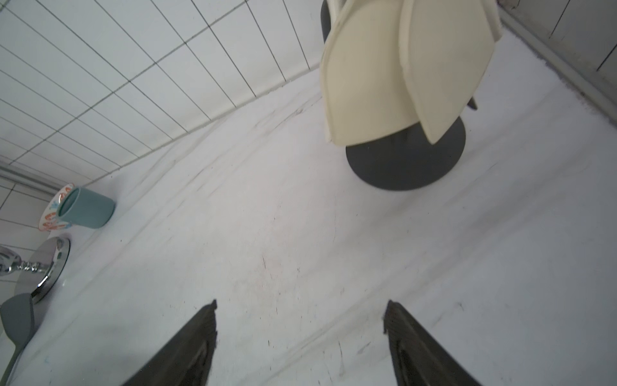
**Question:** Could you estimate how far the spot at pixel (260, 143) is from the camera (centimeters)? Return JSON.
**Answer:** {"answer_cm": 40.0}

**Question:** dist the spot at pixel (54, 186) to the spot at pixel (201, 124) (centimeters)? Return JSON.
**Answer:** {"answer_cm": 55.9}

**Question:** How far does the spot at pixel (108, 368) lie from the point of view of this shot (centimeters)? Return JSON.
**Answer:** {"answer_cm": 32.8}

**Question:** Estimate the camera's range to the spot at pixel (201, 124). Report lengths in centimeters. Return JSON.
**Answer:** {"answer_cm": 54.8}

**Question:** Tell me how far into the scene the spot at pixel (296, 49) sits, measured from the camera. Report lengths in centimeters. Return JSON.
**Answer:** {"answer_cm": 42.3}

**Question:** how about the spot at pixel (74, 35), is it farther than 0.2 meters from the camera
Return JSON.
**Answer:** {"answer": true}

